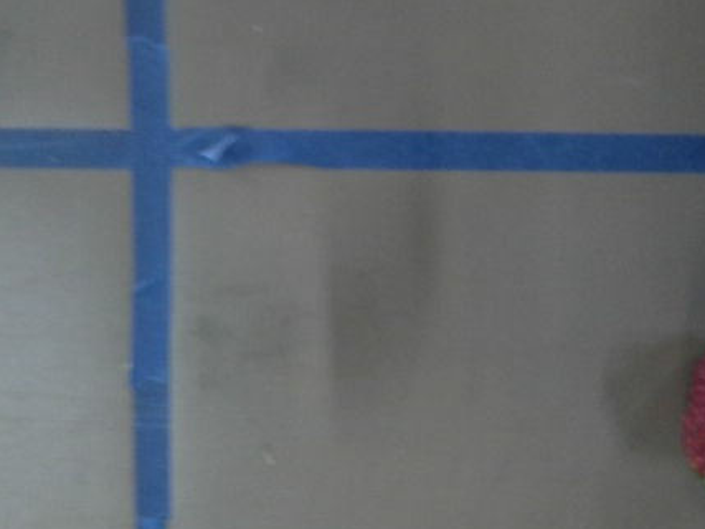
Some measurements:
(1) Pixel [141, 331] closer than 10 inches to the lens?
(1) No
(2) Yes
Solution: (2) Yes
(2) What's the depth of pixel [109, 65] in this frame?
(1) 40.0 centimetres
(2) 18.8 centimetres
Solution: (2) 18.8 centimetres
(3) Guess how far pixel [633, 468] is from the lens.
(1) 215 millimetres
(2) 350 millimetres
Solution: (1) 215 millimetres
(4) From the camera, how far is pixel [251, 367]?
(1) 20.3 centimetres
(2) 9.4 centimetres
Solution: (1) 20.3 centimetres
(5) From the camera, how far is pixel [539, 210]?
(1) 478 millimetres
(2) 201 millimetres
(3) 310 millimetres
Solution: (2) 201 millimetres
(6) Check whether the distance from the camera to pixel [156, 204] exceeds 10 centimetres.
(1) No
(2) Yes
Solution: (2) Yes
